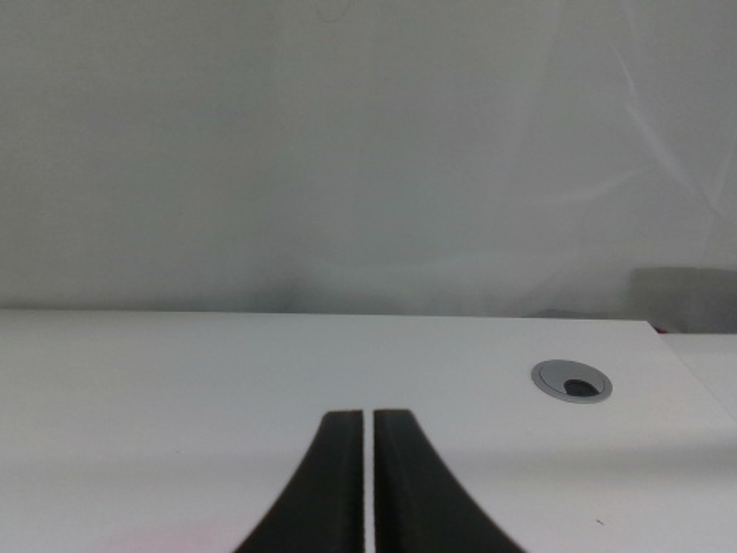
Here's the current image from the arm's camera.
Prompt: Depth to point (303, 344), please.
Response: Its depth is about 0.550 metres.

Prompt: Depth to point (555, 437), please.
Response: Its depth is about 0.458 metres.

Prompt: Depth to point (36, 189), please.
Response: Its depth is about 0.537 metres.

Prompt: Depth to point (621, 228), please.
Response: Its depth is about 0.646 metres.

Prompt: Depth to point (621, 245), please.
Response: Its depth is about 0.653 metres.

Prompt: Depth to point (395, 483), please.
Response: Its depth is about 0.090 metres.

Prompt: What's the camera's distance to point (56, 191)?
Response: Roughly 0.539 metres from the viewpoint.

